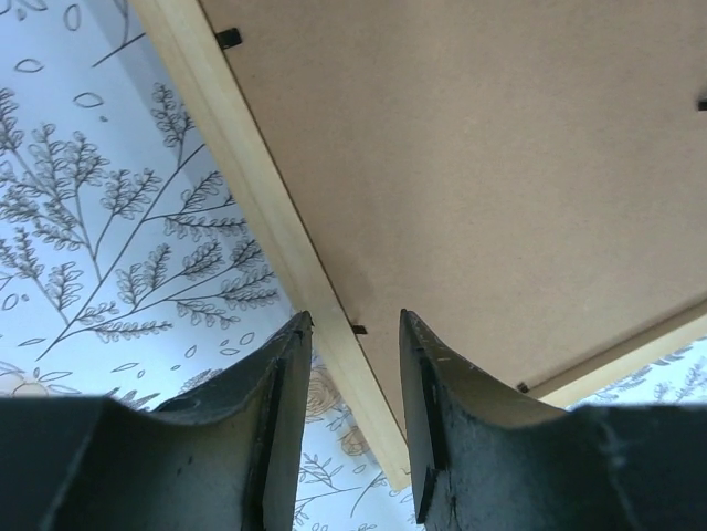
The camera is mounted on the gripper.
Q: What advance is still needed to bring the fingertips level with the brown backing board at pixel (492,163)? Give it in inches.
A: Approx. 1.9 inches.
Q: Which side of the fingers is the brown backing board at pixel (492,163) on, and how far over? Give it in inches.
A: Right by 2.0 inches.
